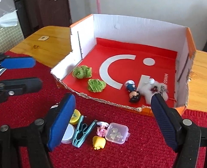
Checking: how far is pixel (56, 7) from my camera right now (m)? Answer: 1.267 metres.
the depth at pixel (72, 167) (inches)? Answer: 7.2 inches.
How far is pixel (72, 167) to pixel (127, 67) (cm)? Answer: 26.6 centimetres.
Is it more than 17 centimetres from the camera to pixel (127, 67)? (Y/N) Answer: Y.
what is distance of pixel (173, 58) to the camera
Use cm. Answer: 33.0 centimetres.
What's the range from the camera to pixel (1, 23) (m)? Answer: 0.874 metres.
